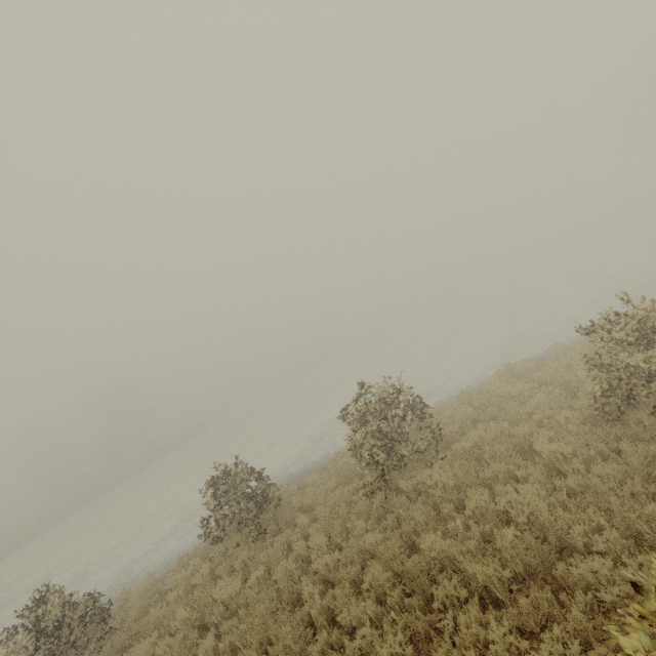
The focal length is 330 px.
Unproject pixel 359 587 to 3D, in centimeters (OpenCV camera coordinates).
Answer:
(63, 524, 662)

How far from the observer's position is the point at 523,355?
575 inches

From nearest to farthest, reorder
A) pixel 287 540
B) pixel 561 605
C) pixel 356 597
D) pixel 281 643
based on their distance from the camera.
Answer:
1. pixel 561 605
2. pixel 281 643
3. pixel 356 597
4. pixel 287 540

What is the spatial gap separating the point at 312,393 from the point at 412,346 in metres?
12.1

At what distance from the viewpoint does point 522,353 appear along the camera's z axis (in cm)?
1494

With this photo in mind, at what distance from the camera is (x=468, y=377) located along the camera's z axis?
1534 cm

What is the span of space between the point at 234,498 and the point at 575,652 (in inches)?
325

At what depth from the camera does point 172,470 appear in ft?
105

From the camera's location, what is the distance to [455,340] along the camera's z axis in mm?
25781

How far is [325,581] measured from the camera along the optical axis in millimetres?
7246

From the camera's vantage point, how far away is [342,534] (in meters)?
7.97

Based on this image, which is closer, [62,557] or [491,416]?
[491,416]

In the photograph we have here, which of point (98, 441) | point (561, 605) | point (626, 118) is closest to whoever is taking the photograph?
point (561, 605)

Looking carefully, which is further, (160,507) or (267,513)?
(160,507)

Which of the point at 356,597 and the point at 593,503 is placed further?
the point at 356,597

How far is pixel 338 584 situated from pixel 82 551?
2213cm

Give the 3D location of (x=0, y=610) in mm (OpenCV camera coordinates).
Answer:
(-17098, 14744, 17125)

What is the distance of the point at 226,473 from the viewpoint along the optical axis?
1027cm

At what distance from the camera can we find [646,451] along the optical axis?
19.5ft
